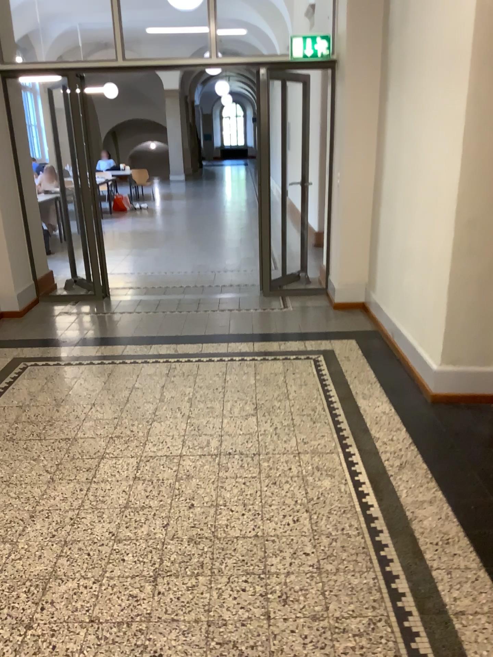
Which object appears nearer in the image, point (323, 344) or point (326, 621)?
point (326, 621)

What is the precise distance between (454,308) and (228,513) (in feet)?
5.64

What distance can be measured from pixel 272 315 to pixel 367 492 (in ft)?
8.52

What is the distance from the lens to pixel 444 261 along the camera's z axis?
9.97ft

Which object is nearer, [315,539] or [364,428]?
[315,539]

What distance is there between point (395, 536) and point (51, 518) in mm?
1442

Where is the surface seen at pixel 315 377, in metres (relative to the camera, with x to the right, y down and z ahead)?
(0.47, 0.38, 3.68)

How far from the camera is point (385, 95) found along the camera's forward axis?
14.6 feet

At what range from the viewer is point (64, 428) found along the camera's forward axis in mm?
3076

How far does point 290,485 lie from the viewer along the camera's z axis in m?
2.54

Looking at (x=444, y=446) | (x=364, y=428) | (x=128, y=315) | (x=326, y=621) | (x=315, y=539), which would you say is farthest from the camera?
(x=128, y=315)

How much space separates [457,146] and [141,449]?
229 centimetres

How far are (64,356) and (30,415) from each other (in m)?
0.92

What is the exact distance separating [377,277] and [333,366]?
4.16 feet

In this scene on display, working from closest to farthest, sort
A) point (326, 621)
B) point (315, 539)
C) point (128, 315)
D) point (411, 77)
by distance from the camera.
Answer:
point (326, 621), point (315, 539), point (411, 77), point (128, 315)

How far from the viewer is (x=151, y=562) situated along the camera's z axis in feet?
6.86

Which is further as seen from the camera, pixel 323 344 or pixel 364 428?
pixel 323 344

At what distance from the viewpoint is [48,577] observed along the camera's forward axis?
2029 millimetres

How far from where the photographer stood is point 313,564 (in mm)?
2053

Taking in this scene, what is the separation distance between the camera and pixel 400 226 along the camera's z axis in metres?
3.97

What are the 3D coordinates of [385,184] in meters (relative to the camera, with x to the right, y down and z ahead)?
(1.15, -1.13, 4.51)

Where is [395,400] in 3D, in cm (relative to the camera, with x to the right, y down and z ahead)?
(91, 48, 331)

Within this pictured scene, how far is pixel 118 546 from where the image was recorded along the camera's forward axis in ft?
7.13
